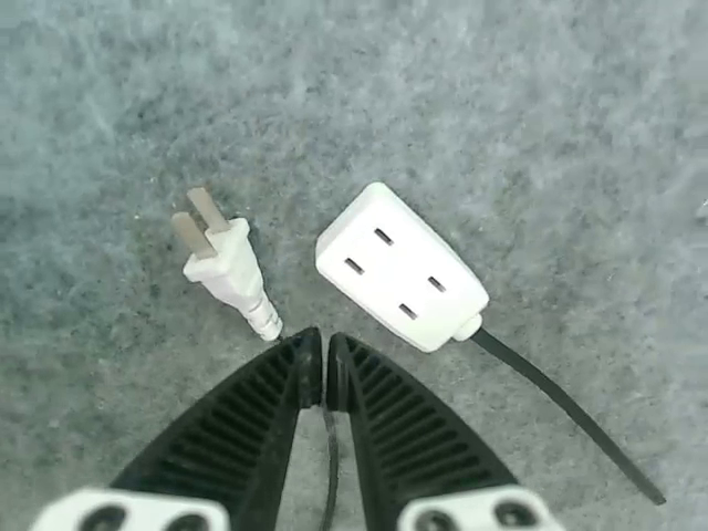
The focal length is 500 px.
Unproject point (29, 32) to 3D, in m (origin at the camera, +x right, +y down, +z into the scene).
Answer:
(-0.089, -0.062, 0.131)

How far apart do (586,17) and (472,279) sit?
0.260 ft

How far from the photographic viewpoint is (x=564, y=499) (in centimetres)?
20.8

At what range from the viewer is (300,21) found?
13.4 centimetres

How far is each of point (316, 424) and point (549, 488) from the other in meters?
0.100

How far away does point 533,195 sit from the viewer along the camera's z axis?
6.15 inches

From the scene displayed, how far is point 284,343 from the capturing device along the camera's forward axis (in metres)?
0.124

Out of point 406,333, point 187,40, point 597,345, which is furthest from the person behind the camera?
point 597,345

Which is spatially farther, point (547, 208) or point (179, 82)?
point (547, 208)

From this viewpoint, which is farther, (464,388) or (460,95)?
(464,388)

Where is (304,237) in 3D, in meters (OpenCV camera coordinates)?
(-0.019, -0.009, 0.158)

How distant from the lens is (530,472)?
7.92 inches

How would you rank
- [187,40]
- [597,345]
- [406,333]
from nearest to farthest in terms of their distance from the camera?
[187,40] → [406,333] → [597,345]

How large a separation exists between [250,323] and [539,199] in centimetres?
10.1

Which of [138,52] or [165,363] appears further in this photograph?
[165,363]

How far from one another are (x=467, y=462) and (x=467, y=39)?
0.110 metres

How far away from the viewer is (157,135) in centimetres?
14.3

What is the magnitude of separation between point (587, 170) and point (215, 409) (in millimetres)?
127

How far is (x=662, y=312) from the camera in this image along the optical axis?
17.6 cm

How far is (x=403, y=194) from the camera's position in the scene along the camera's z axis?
0.154 metres

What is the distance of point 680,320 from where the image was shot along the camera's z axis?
178mm

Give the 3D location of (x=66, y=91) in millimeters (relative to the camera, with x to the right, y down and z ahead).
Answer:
(-82, -48, 137)
